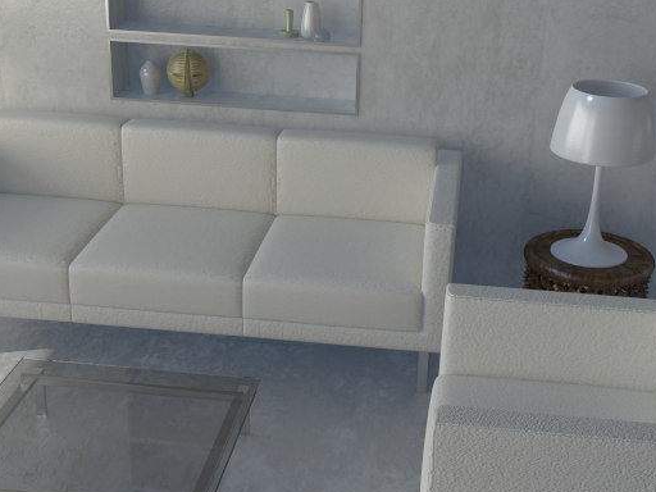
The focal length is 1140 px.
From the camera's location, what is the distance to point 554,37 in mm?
4021

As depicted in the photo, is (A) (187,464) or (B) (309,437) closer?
(A) (187,464)

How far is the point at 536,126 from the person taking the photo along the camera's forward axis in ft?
13.6

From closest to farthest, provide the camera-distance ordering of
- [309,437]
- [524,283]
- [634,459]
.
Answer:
1. [634,459]
2. [309,437]
3. [524,283]

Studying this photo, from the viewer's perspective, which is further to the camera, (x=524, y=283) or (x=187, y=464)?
(x=524, y=283)

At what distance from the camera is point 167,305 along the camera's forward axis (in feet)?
12.0

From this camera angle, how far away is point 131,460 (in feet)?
9.60

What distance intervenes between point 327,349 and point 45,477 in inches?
52.6

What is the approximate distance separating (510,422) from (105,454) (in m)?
1.14

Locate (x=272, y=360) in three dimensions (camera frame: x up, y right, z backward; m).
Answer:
(-0.39, -0.19, -3.87)

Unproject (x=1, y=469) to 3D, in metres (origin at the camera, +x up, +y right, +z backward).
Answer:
(-0.57, -0.82, -2.87)

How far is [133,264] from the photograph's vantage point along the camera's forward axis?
3.66 metres

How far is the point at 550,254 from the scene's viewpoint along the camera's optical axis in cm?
391

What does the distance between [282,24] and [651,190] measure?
151 cm

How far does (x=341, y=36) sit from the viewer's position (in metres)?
4.29

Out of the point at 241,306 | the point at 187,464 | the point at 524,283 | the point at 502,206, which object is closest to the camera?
the point at 187,464

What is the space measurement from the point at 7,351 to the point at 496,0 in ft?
6.82

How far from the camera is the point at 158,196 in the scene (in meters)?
4.19

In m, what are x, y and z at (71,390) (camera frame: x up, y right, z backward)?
(-0.41, -0.73, -3.26)

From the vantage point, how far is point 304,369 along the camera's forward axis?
150 inches

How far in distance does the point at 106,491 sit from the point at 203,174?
1.59 m

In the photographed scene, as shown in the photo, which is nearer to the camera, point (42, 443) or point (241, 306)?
point (42, 443)

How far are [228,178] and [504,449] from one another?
2.03 metres
